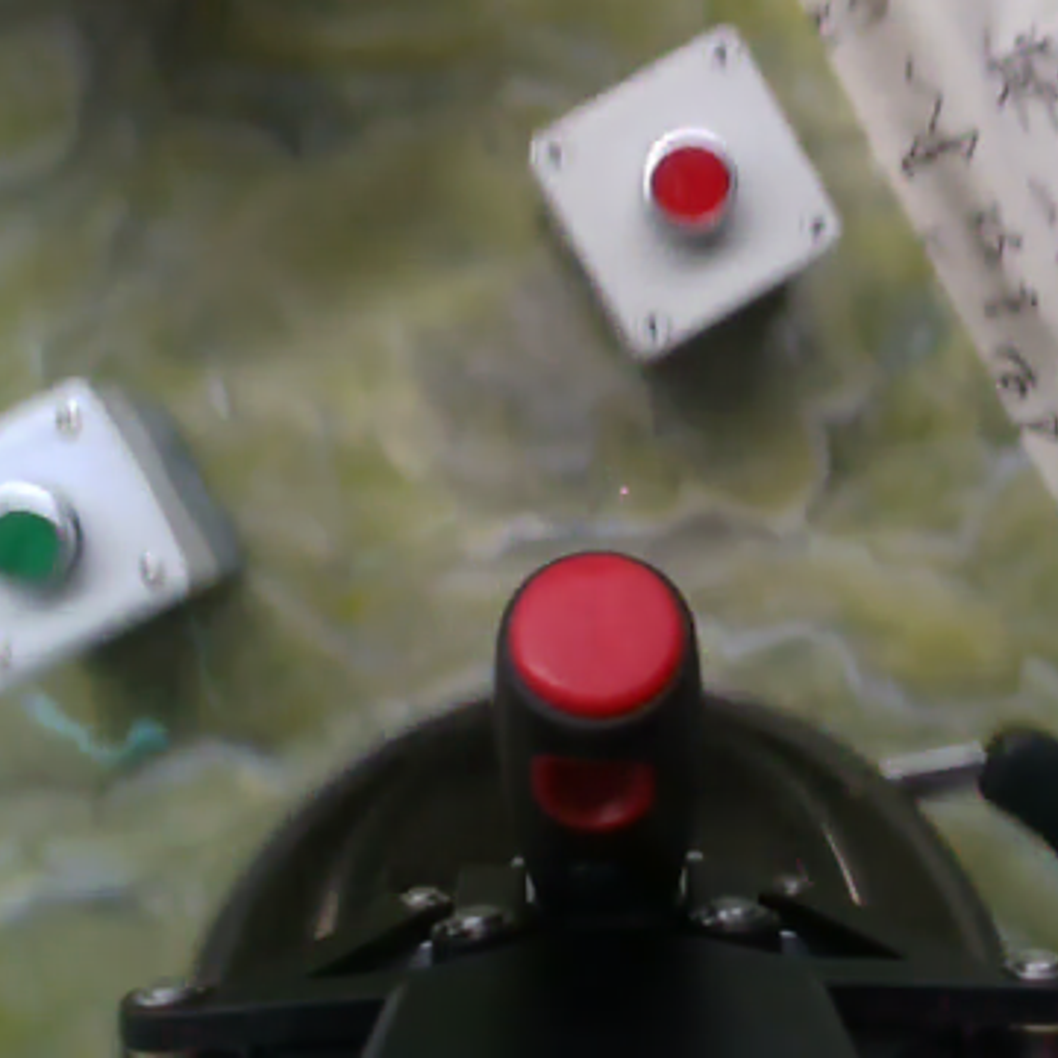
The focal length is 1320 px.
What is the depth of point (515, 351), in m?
0.490
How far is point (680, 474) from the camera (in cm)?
49.5
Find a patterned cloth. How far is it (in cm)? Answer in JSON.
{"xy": [1027, 157], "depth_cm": 48.8}
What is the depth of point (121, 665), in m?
0.486
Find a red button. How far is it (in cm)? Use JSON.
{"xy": [689, 180], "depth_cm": 39.8}
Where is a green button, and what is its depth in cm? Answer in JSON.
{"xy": [22, 542], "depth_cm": 40.1}
